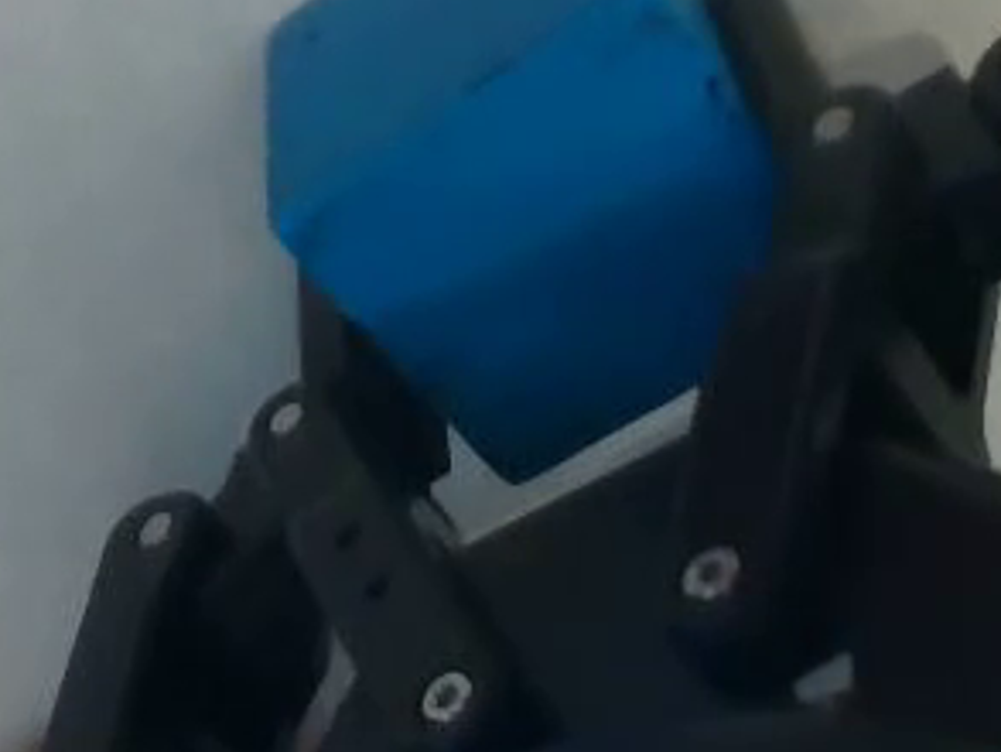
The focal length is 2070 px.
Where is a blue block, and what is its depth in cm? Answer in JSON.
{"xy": [520, 172], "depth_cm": 21.5}
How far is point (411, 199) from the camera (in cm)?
22.0
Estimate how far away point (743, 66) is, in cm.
21.5
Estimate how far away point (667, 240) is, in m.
0.221
